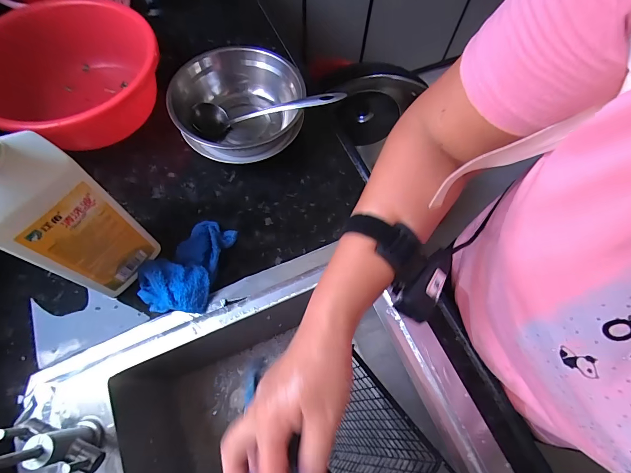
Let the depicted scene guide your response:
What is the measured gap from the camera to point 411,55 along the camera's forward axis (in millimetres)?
1456

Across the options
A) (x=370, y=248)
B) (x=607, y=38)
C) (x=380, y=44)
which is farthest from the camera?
(x=380, y=44)

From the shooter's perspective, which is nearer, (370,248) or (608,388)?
(608,388)

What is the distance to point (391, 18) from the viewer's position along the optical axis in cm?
122.6

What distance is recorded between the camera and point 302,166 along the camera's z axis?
1.781 feet

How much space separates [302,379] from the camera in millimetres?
238

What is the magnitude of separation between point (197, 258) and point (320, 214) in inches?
7.59

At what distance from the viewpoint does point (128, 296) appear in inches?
18.36

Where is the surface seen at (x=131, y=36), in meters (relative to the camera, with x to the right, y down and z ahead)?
(-0.318, -0.346, 0.569)

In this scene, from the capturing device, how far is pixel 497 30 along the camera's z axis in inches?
8.48

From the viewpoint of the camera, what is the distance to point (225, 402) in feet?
1.885

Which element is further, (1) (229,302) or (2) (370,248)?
(1) (229,302)

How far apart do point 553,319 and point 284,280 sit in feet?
1.063

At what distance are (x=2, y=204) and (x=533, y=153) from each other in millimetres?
407

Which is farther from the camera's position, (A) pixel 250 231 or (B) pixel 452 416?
(A) pixel 250 231

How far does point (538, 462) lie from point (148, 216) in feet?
1.942

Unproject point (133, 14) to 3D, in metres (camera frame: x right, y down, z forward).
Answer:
(-0.300, -0.366, 0.543)

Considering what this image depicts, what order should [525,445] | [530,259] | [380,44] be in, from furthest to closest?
[380,44] → [525,445] → [530,259]

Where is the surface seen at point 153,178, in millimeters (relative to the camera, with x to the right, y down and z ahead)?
(-261, -93, 531)

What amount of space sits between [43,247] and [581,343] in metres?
0.431

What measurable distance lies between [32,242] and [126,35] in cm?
45.4

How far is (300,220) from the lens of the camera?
511mm

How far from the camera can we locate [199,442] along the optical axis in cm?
54.7
